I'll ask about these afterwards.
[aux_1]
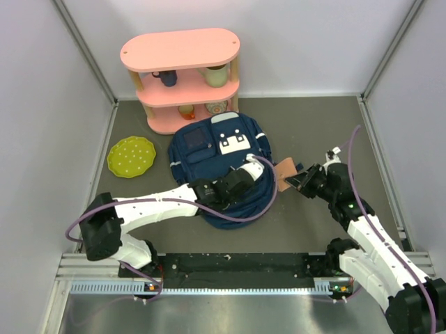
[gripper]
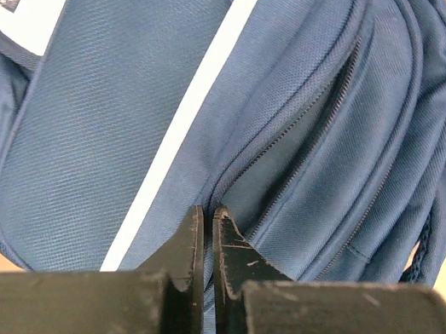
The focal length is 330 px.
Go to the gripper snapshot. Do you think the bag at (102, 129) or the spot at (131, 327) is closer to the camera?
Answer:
the spot at (131, 327)
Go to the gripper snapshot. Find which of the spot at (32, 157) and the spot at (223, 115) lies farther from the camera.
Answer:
the spot at (32, 157)
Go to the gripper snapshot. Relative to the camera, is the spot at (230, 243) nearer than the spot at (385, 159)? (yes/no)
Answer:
yes
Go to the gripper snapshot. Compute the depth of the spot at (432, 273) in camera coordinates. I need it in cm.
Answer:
18.0 centimetres
